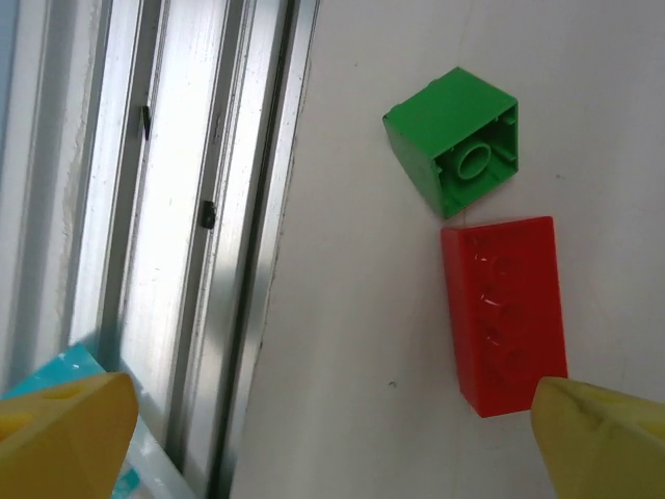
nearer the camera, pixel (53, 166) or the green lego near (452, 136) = The green lego near (452, 136).
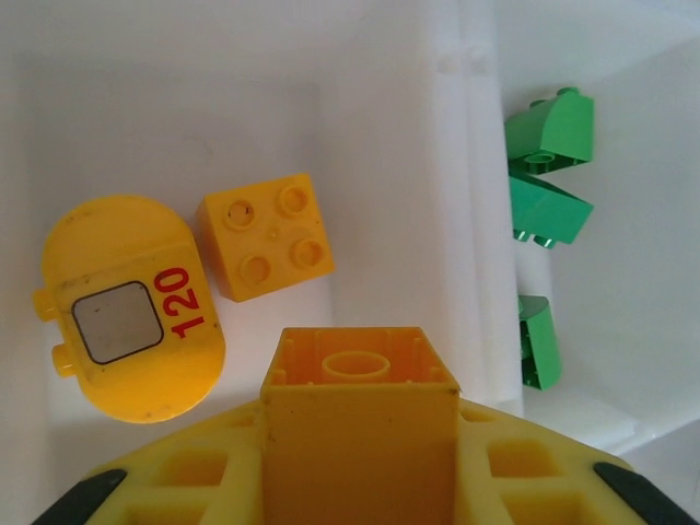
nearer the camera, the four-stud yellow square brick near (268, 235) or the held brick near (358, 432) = The held brick.
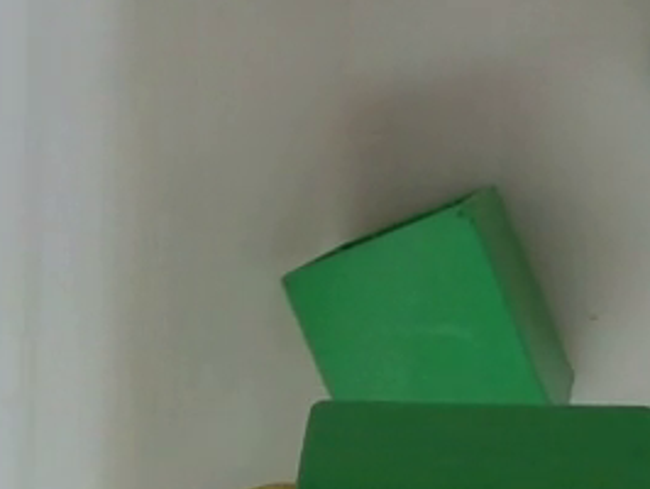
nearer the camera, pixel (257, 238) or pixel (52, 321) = Pixel (52, 321).
